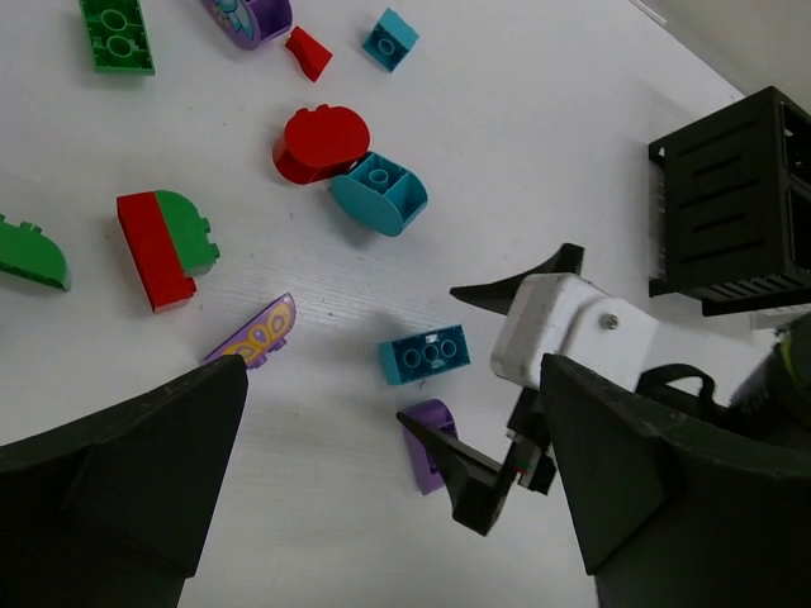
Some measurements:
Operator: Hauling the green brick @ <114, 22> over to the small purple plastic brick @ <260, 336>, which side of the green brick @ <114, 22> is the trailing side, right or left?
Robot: left
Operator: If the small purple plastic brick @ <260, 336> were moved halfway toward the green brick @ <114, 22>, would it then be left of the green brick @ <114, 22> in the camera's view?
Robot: no
